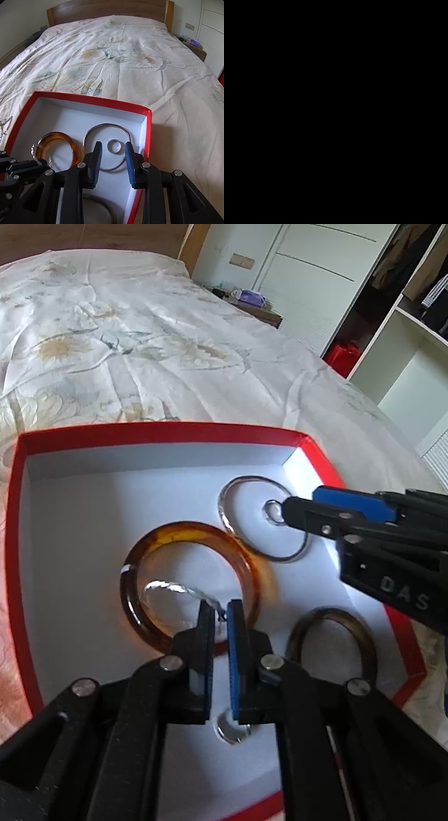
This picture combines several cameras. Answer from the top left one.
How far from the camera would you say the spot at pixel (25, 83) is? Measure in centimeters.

Its depth is about 26.0 centimeters.

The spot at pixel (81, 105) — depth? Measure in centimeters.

Somewhere near 16.2 centimeters.

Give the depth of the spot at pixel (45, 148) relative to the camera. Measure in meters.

Its depth is about 0.138 meters.

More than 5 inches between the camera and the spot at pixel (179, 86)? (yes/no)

Yes

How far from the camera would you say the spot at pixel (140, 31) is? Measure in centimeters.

62.9 centimeters.

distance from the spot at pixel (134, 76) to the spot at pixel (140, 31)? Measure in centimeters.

It comes to 69.7 centimeters.

